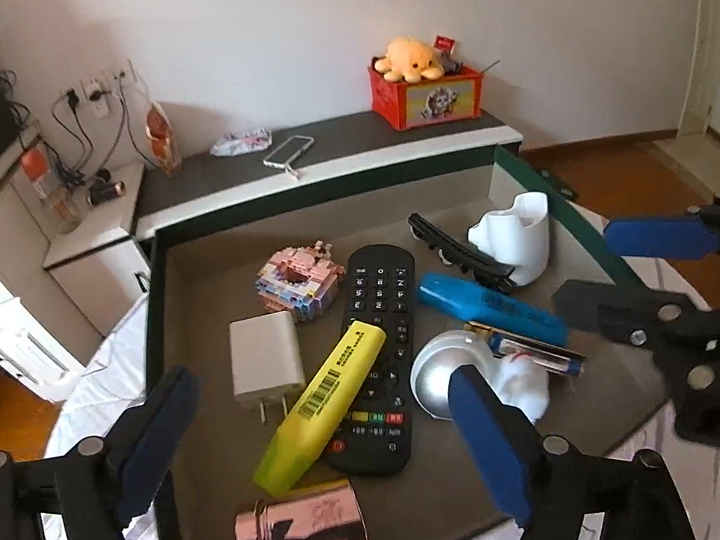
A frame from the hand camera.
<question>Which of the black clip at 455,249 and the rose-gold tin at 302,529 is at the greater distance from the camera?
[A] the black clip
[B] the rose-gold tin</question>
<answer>[A] the black clip</answer>
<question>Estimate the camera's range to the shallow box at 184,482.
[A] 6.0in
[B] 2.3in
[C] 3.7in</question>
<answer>[A] 6.0in</answer>
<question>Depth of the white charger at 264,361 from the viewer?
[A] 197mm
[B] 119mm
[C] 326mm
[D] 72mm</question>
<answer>[A] 197mm</answer>
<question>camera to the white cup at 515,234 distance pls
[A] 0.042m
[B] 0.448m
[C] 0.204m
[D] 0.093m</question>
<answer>[C] 0.204m</answer>
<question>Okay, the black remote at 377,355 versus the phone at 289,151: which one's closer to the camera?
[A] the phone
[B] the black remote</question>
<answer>[B] the black remote</answer>
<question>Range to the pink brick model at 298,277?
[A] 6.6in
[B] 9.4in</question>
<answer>[B] 9.4in</answer>
